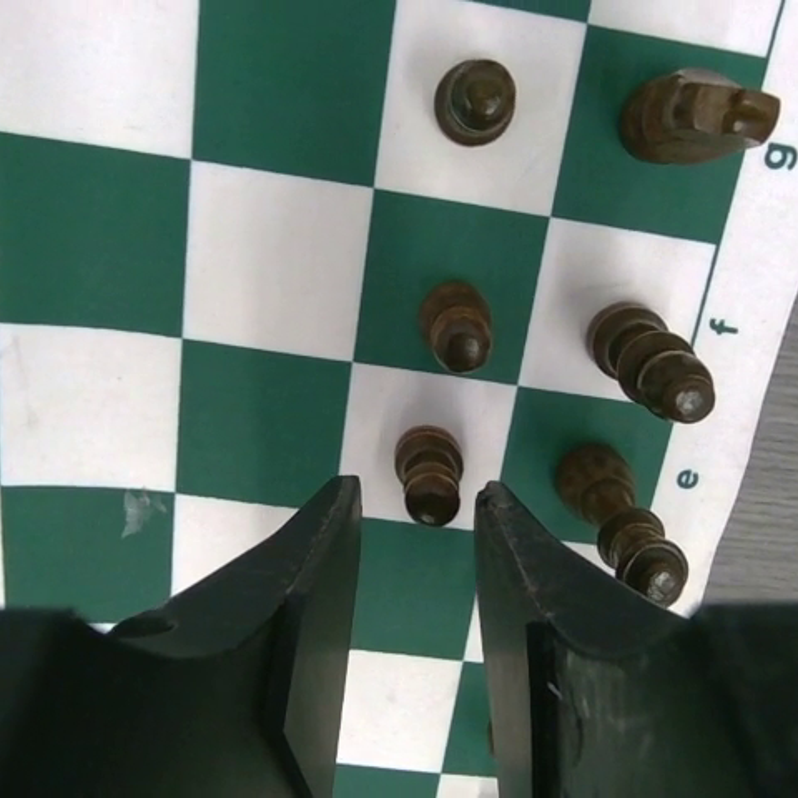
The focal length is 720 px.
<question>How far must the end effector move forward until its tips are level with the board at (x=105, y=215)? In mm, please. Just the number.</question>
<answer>40</answer>
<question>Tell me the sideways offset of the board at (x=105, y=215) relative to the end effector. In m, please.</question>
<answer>left 0.061</answer>
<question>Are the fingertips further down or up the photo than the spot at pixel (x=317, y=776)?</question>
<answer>up</answer>
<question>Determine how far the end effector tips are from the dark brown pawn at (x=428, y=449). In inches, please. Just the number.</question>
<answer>0.4</answer>
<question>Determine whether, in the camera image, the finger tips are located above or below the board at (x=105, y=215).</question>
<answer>below</answer>
